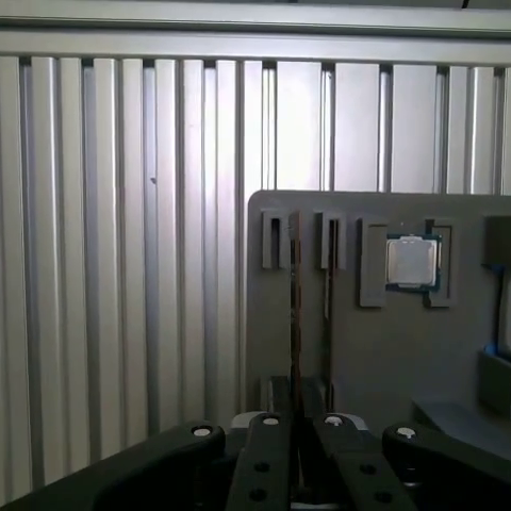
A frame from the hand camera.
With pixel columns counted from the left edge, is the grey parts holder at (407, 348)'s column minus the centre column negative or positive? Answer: positive
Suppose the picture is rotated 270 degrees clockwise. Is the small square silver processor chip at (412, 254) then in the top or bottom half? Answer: top
